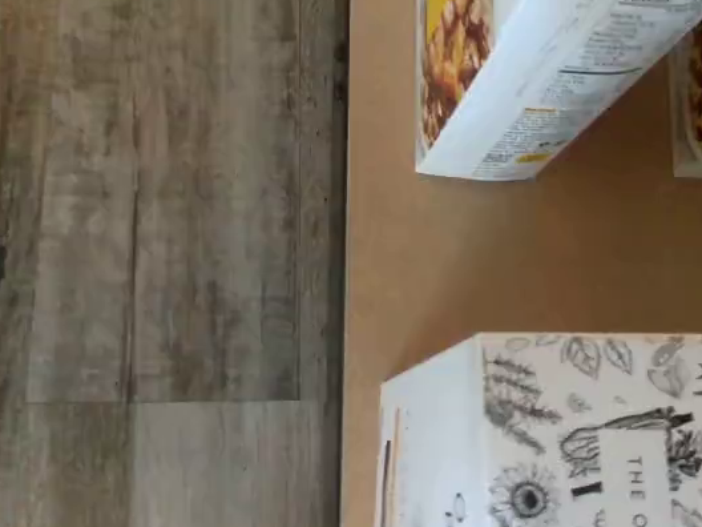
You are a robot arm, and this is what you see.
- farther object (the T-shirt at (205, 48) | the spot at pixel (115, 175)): no T-shirt in this image
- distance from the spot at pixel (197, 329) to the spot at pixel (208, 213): 63 millimetres
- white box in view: 1
